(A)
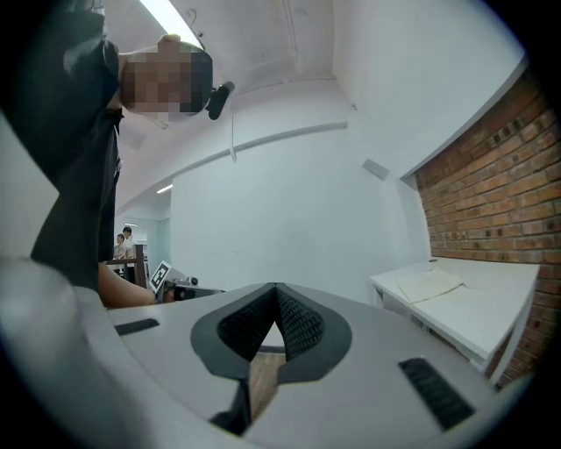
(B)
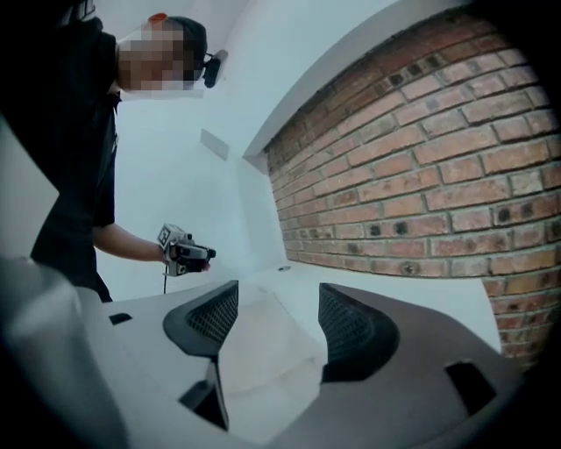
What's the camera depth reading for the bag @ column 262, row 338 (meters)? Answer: 0.226 m.
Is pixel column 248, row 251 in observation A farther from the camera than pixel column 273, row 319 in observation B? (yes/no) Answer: Yes.
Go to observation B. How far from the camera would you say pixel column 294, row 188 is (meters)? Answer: 0.632 m.
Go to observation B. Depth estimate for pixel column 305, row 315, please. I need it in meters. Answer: 0.278 m.
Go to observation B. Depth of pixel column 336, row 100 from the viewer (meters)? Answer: 0.357 m.
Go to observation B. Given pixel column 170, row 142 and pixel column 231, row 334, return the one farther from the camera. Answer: Pixel column 170, row 142.
